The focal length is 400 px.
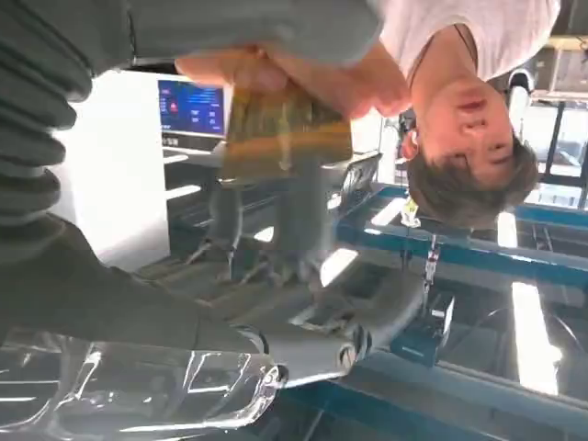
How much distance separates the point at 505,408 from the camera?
1723 mm

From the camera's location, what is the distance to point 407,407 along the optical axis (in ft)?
5.832

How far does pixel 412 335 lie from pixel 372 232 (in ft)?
5.626

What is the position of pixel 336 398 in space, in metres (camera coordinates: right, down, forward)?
(0.217, 0.898, 1.983)

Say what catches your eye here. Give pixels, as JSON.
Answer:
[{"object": "card", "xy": [285, 138]}]

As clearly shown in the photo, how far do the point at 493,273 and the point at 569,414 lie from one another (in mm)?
1399

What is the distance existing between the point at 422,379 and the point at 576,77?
1.712 m

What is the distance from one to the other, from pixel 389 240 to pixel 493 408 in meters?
1.842

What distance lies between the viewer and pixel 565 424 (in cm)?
158.6

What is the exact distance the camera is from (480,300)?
2679 mm

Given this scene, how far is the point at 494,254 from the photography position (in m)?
2.815

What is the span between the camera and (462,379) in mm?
1824

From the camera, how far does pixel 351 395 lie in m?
1.923

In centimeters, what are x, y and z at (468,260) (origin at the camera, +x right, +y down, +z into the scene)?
(134.0, 30.8, 295.6)

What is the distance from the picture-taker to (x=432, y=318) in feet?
6.098
